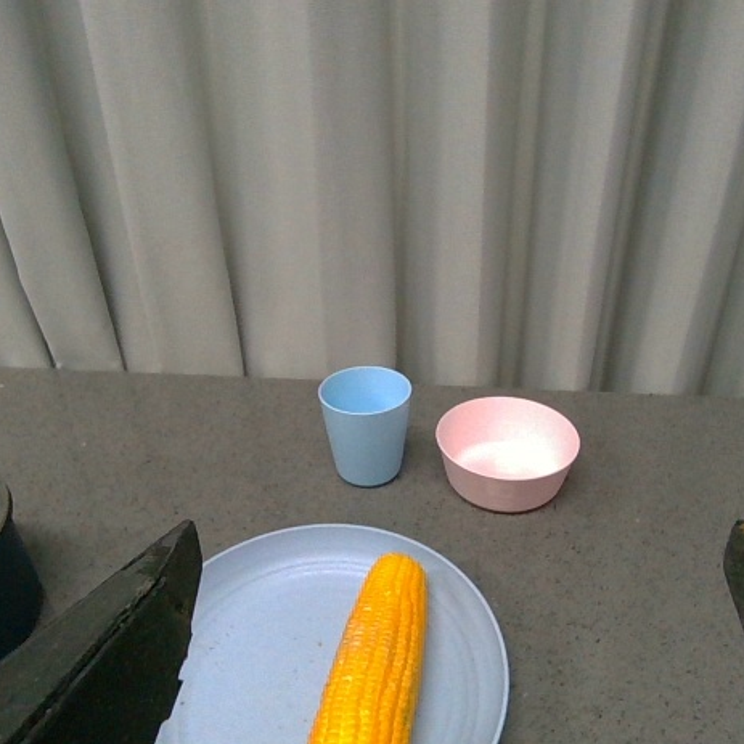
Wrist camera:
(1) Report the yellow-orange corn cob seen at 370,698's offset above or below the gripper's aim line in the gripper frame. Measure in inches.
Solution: It's 8.9 inches down in the gripper's frame.
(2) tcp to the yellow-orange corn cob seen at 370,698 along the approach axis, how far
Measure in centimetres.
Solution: Approx. 12.7 centimetres.
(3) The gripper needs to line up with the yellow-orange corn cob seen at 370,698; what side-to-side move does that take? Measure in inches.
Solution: I'd say 0.9 inches to the left.
